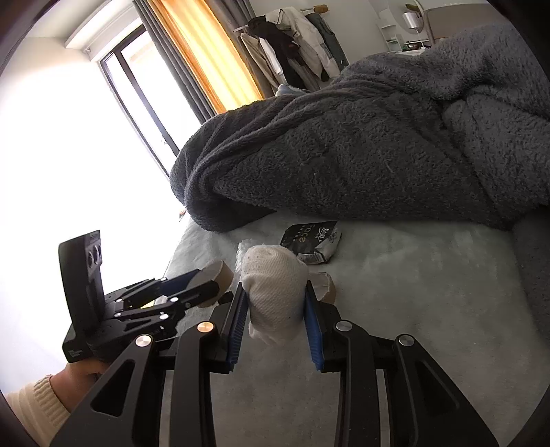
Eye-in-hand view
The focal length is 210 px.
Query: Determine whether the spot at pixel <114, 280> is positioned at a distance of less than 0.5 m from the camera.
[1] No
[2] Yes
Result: 1
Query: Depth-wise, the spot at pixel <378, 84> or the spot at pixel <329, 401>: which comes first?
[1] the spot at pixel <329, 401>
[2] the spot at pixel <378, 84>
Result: 1
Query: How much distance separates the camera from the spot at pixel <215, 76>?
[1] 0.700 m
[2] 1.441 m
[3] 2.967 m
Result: 2
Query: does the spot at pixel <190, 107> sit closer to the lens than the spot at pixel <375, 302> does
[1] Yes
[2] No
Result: 2
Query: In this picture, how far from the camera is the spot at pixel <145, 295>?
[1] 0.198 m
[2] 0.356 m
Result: 1
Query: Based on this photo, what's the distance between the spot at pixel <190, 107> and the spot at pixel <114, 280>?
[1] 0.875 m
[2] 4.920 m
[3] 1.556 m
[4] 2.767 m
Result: 3
